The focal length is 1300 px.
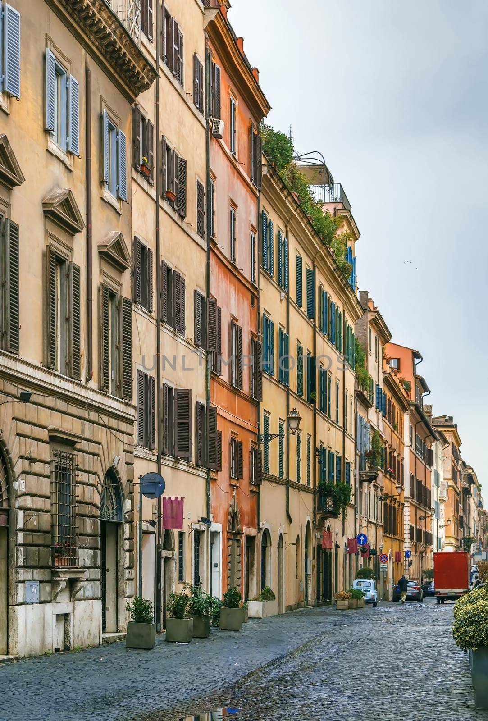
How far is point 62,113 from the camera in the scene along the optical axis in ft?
77.9

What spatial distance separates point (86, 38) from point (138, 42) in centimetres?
439

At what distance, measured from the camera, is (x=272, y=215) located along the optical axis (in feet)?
158

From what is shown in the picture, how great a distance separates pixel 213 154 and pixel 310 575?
890 inches

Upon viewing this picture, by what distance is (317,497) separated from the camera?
56.7 metres

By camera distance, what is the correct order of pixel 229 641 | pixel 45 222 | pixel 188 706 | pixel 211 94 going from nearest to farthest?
pixel 188 706, pixel 45 222, pixel 229 641, pixel 211 94

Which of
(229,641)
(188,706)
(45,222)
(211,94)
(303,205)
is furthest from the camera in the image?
(303,205)

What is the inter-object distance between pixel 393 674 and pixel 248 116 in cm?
2796

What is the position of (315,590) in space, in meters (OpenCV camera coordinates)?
(3.09, 9.94, 56.12)

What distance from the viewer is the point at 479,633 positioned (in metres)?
15.4

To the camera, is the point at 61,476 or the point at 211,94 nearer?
the point at 61,476

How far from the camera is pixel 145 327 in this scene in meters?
30.0

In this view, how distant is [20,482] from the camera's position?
20844 millimetres

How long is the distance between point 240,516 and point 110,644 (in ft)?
52.5

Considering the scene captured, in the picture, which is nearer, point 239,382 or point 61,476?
point 61,476

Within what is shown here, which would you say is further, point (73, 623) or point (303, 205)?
point (303, 205)

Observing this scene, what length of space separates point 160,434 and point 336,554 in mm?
33400

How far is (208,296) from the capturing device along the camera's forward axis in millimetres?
36875

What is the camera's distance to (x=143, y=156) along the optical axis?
30.3 meters

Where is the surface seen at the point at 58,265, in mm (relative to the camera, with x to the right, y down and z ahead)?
(-3354, -1718, 23562)

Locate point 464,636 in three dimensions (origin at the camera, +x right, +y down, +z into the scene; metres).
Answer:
(2.65, 3.32, 15.62)

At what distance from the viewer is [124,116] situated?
28.2 m

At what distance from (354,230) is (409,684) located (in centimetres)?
5540
